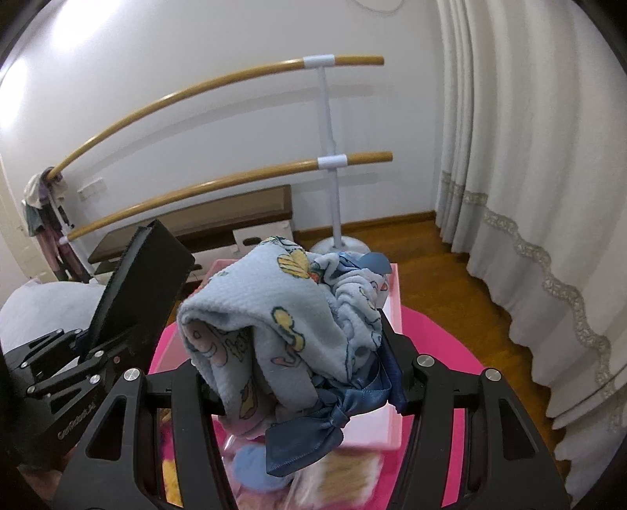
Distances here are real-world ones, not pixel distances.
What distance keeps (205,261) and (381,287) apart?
1.346m

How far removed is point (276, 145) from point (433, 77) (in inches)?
43.14

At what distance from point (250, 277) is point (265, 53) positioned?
55.74 inches

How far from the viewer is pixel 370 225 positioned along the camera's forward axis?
1716 millimetres

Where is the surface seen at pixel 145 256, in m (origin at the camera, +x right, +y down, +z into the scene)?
(-0.136, 0.003, 0.167)

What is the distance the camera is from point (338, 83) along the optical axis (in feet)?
3.622

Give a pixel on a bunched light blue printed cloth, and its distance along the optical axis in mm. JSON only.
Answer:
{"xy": [267, 314], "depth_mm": 62}

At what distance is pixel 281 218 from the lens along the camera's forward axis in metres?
1.191

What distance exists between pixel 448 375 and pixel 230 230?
48.73 inches

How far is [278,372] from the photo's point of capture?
0.221ft

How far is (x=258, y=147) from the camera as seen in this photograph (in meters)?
1.281

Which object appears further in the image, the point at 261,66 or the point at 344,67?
the point at 344,67

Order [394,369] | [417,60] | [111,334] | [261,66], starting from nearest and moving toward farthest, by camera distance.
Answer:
[394,369], [111,334], [261,66], [417,60]

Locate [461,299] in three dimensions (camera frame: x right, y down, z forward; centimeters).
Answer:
(83.7, 25.9, 114.8)

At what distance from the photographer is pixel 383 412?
21.3cm

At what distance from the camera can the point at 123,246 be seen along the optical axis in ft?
3.984

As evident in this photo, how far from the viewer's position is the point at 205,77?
0.984 metres

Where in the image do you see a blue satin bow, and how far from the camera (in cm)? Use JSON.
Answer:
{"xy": [314, 428], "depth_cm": 6.9}

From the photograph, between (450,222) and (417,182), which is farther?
(417,182)
